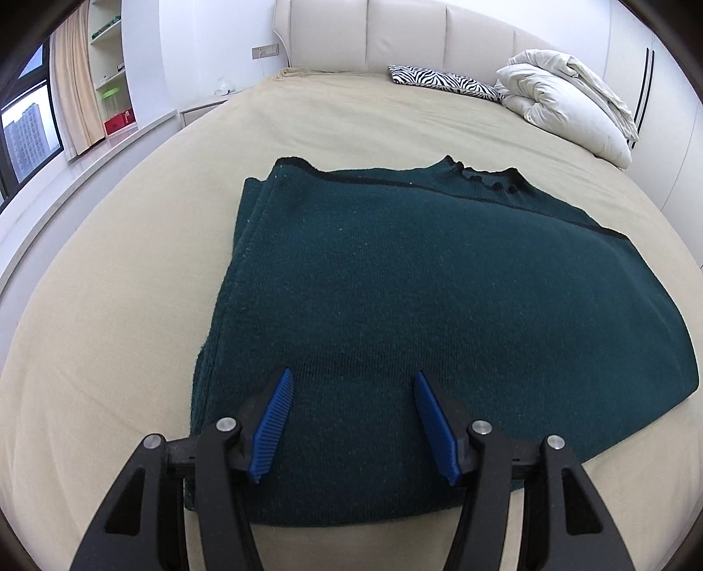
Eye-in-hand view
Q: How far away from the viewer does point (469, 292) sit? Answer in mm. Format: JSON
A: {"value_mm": 141}
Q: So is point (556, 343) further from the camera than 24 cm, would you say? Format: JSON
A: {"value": false}
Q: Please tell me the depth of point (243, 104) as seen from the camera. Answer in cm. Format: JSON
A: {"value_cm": 52.5}
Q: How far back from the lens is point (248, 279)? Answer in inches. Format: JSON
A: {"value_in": 5.3}
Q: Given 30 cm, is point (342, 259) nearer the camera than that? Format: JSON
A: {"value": true}
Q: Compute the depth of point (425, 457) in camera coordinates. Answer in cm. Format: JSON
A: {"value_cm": 9.1}
